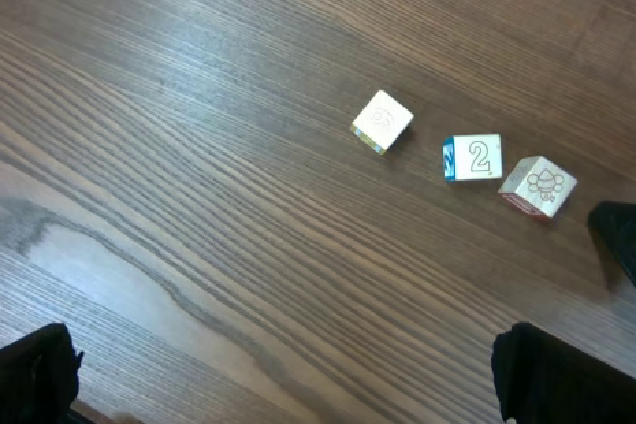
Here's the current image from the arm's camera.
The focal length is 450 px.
### Is the plain cube at pixel (472, 151) to be moved right or left in the image to line up with the gripper, which stays still?
left

### Quick check: is the hand left or right of the picture cube at pixel (539, 185) in the frame?
left

